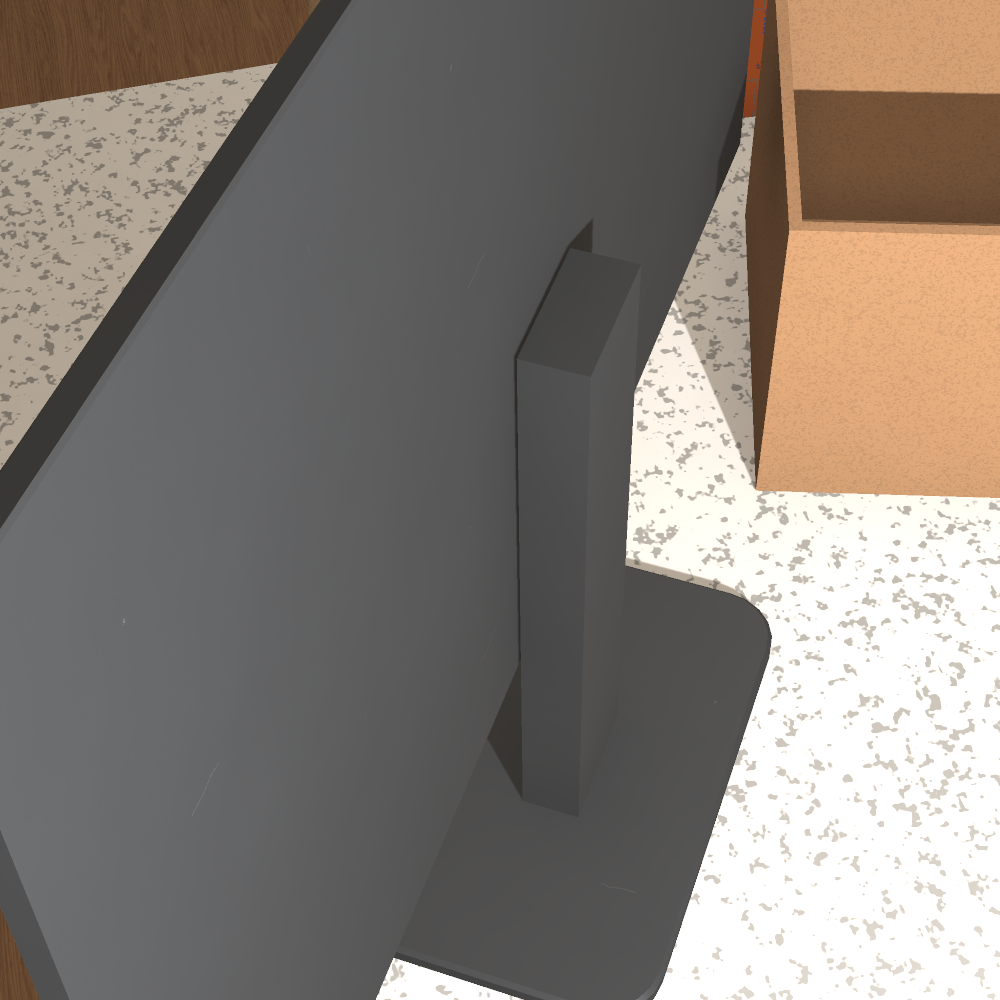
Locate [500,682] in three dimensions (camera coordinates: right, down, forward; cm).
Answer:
(0.0, 6.9, 74.4)

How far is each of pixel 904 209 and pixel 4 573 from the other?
81.9 centimetres

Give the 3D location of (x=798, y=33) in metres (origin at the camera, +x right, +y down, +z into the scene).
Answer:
(0.150, -0.234, 0.991)

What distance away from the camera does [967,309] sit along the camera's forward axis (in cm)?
86.3

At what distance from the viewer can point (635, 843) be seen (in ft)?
2.715

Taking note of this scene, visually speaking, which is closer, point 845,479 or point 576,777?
point 576,777

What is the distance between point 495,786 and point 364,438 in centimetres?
36.8

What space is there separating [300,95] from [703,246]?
27.09 inches

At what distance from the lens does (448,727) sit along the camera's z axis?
680 millimetres

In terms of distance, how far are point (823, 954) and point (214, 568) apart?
0.456 m

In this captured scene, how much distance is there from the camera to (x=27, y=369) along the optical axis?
1.025 meters

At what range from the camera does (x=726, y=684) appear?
878 mm

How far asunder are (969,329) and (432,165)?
43.1cm

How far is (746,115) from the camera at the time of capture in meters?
1.144

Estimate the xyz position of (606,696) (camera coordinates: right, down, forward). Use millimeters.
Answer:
(45, 82, 826)

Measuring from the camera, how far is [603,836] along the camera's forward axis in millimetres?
830

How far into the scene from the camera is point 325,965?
0.602m

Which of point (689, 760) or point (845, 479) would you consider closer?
point (689, 760)

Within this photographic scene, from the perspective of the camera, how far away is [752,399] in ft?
3.285

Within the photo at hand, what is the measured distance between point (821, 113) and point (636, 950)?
462 millimetres
